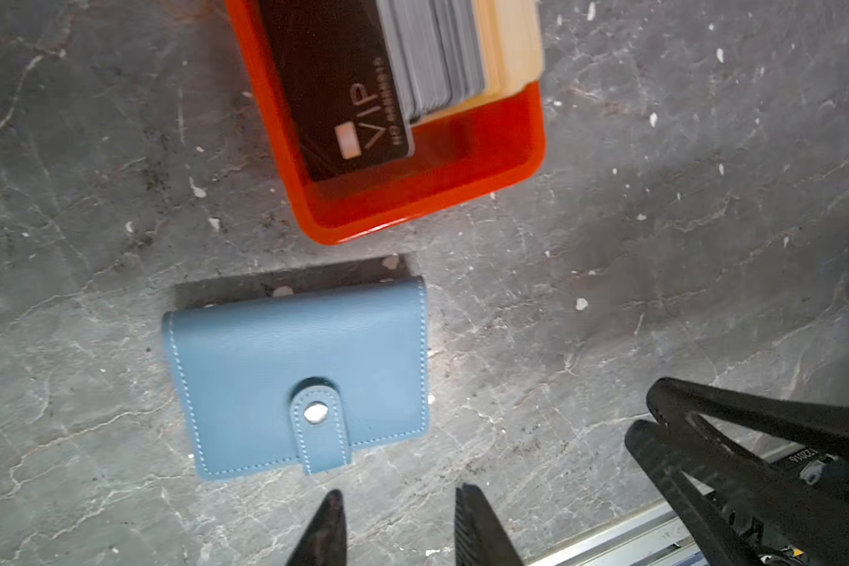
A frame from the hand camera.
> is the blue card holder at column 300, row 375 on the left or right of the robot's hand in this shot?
left
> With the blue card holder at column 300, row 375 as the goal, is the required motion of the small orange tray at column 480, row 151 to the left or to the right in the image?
left
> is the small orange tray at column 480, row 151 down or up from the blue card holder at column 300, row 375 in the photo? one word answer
up
